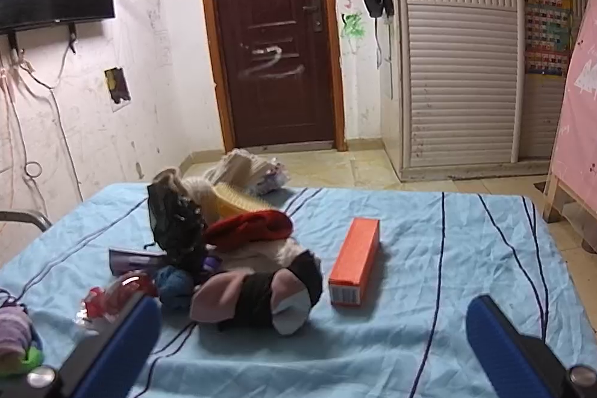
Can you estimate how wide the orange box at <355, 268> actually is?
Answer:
2.9 cm
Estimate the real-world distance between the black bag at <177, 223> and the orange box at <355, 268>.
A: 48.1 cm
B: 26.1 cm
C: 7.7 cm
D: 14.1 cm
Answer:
D
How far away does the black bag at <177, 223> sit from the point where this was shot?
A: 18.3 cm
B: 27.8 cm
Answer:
B
